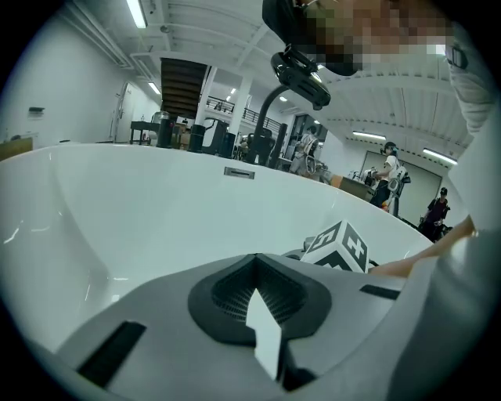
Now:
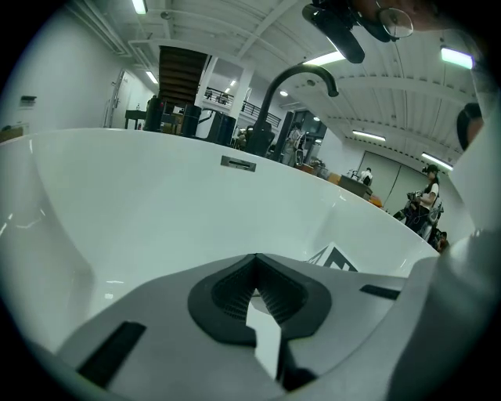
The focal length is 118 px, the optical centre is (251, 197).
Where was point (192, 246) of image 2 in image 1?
[199, 247]
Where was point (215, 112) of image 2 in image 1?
[217, 121]
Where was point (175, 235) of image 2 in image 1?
[185, 237]
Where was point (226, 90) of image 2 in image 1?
[227, 98]
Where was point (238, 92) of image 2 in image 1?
[238, 100]
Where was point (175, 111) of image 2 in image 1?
[179, 121]
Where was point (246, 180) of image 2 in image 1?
[248, 188]
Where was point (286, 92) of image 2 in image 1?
[285, 97]
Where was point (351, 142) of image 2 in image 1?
[353, 143]
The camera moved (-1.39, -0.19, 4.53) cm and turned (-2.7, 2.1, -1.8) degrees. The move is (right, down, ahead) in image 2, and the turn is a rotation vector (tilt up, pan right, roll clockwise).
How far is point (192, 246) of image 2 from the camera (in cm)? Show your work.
Same point in image 1: (199, 247)
Lens distortion: too large to triangulate
Depth: about 34.3 cm
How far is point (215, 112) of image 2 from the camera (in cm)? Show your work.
Same point in image 1: (217, 121)
Lens distortion: too large to triangulate
Depth: about 257.2 cm
